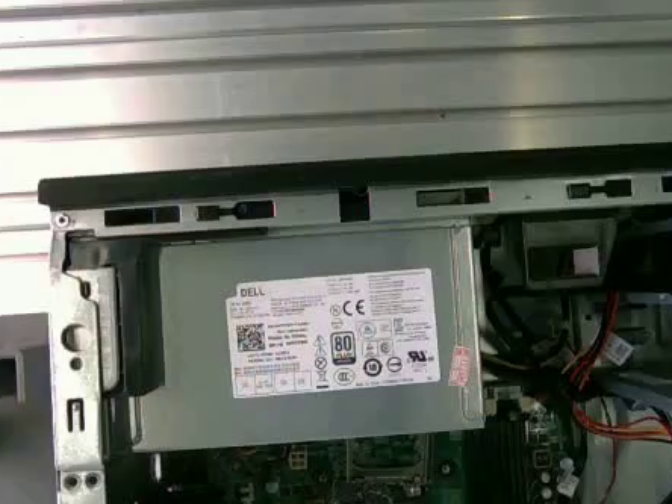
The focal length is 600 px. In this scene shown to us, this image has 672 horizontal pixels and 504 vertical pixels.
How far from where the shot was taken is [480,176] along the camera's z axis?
217 mm

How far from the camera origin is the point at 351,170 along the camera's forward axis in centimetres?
21.3

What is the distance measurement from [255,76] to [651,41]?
26.1cm

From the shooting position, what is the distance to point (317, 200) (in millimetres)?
215

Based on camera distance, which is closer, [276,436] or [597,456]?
[276,436]

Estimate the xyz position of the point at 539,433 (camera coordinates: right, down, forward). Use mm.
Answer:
(123, 110, 359)

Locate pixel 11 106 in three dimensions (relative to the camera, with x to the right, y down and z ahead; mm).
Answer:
(-208, -93, 381)

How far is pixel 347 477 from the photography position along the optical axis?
347 millimetres

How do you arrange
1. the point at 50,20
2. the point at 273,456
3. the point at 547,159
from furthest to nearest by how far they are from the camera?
the point at 50,20, the point at 273,456, the point at 547,159

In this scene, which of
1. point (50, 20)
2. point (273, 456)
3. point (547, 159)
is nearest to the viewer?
point (547, 159)

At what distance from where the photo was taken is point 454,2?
0.395m

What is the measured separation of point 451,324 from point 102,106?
278mm

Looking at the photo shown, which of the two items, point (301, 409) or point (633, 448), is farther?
point (633, 448)

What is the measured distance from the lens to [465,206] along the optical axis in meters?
0.218

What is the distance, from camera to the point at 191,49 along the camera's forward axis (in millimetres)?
387

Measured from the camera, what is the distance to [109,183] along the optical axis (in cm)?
21.0

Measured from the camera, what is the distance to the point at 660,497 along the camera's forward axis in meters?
0.356

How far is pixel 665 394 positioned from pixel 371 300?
0.559 ft

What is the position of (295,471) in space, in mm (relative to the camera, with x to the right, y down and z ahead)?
(-24, 131, 353)

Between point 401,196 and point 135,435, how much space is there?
13.1 centimetres

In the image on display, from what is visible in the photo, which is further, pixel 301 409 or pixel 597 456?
pixel 597 456

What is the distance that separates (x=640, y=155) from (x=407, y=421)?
12.9 cm

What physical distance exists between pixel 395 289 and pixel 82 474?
0.128 metres
